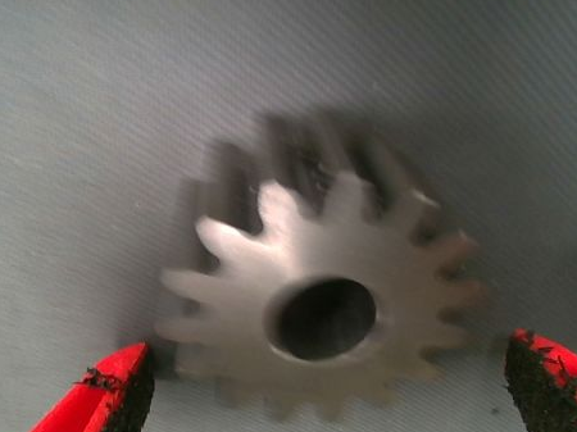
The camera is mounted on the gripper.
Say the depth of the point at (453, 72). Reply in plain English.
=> The distance between the lens and the point at (453, 72) is 8.0 centimetres.
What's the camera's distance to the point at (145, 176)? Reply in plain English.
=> From the viewpoint of this photo, the point at (145, 176) is 8.4 centimetres away.
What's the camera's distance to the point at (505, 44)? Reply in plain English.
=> From the lens, the point at (505, 44) is about 7.8 centimetres away.
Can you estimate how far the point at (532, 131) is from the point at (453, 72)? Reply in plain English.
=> The vector from the point at (453, 72) to the point at (532, 131) has a length of 1.9 centimetres.
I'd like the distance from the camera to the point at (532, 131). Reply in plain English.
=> By my estimate, the point at (532, 131) is 8.6 centimetres from the camera.
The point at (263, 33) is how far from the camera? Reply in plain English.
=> The z-distance from the camera to the point at (263, 33) is 7.5 centimetres.
